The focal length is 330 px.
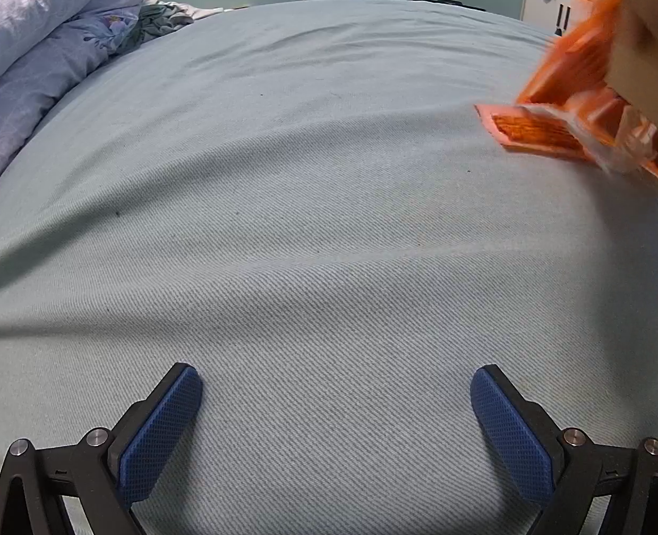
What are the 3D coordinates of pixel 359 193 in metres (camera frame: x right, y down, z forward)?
(0.014, -0.035, 0.150)

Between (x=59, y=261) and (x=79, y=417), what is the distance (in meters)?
0.088

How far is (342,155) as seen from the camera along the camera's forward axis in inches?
6.63

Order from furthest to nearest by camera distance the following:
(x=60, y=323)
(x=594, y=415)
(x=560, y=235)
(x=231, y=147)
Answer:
1. (x=231, y=147)
2. (x=560, y=235)
3. (x=60, y=323)
4. (x=594, y=415)

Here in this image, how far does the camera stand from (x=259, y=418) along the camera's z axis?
90 mm

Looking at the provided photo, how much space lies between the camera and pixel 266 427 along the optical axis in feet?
0.291

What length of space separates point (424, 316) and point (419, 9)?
0.734 m

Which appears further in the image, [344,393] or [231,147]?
[231,147]

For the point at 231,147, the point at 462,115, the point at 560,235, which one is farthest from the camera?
the point at 462,115

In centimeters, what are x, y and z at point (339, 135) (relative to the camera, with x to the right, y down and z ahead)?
(0.6, -7.7, 18.1)

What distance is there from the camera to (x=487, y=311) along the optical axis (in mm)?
111

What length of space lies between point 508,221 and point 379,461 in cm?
12.0

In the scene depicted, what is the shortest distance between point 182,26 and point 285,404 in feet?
2.780

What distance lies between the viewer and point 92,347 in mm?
102

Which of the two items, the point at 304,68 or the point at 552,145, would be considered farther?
the point at 304,68

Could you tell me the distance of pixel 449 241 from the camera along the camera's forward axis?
0.432 feet

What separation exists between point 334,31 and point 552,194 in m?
0.360

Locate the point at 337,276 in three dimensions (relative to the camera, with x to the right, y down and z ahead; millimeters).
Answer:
(3, 3, 122)

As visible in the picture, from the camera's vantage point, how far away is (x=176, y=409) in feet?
0.258

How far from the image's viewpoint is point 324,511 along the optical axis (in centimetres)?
7.1

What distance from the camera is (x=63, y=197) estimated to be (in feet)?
0.530

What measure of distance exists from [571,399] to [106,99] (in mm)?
455

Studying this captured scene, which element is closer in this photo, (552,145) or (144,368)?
(144,368)
